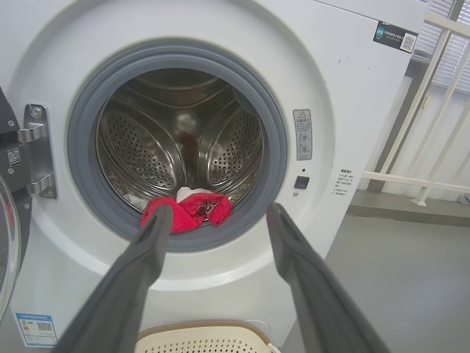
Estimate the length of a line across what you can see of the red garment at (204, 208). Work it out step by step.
True span ≈ 9.4 cm
Edge pixels: (183, 209), (230, 208)
Apparent span = sqrt((230 - 183)^2 + (209 - 208)^2) = 47 px
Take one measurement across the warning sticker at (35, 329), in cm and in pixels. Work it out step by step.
True span ≈ 7.1 cm
Edge pixels: (19, 329), (54, 329)
Apparent span = 54 - 19 = 35 px
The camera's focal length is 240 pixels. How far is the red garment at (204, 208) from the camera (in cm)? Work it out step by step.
Distance = focal length * true span / apparent span = 240 * 9.4 / 47 = 48.0 cm
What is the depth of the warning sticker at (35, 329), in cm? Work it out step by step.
Distance = focal length * true span / apparent span = 240 * 7.1 / 35 = 48.7 cm
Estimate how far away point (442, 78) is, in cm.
127.0
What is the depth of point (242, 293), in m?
0.481
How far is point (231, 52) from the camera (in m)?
0.309
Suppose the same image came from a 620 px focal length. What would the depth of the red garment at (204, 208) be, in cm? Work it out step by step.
Distance = focal length * true span / apparent span = 620 * 9.4 / 47 = 124.0 cm
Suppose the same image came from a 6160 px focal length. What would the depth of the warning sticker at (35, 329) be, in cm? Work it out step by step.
Distance = focal length * true span / apparent span = 6160 * 7.1 / 35 = 1249.6 cm
